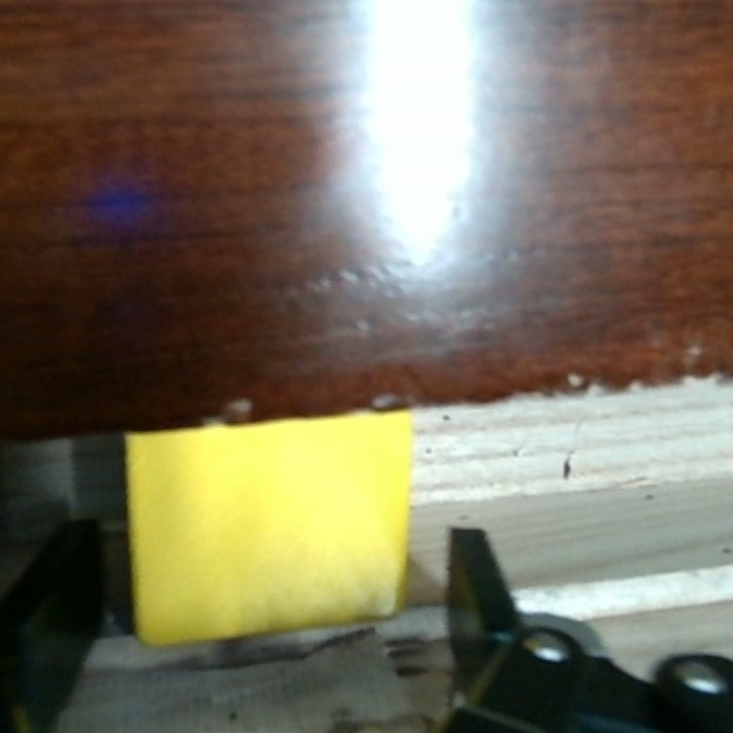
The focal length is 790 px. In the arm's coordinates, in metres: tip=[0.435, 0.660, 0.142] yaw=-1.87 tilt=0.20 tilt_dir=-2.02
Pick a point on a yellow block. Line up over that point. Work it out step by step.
Yellow block: pixel (269, 528)
Where the gripper would land: (278, 562)
Gap right in the picture ≈ -0.004 m
Gap up in the picture ≈ 0.017 m
Picture right, in the arm's axes = (cos(yaw), sin(yaw)) = (cos(-1.87), sin(-1.87)) = (-0.295, -0.956)
Picture up, in the arm's axes = (-sin(yaw), cos(yaw)) = (0.956, -0.295)
Move = gap right × picture right + gap up × picture up = -0.004 × (-0.295, -0.956) + 0.017 × (0.956, -0.295) = (0.017, -0.001) m
Target = tip + move = (0.435, 0.660) + (0.017, -0.001) = (0.452, 0.659) m
Length of the move = √(0.017² + (-0.001)²) = 0.017 m
Already lined up (within 0.02 m)? 0.017 < 0.02, so yes
